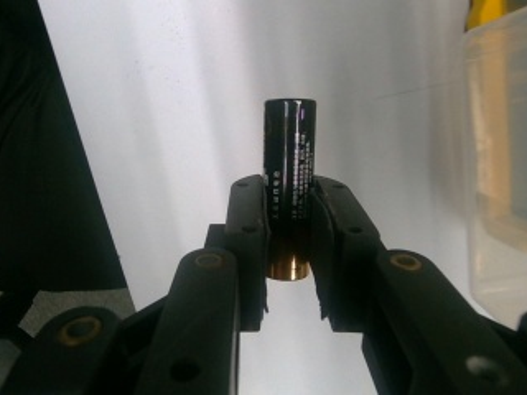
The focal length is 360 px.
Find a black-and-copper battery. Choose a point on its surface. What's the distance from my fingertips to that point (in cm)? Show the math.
Where the fingertips would meet: pixel (286, 218), depth ~ 11.2 cm
Black-and-copper battery: pixel (289, 114), depth ~ 9.8 cm
Ahead = object depth - fingertip depth = 9.8 - 11.2 = -1.4 cm
Right of the fingertips ~ 0.0 cm
Down from the fingertips ~ -2.9 cm
Distance = sqrt(ahead**2 + right**2 + down**2) = sqrt((-1.4)**2 + 0.0**2 + (-2.9)**2) = 3.2 cm
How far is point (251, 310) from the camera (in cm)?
8.1
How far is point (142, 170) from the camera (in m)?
0.259
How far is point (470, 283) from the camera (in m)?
0.290
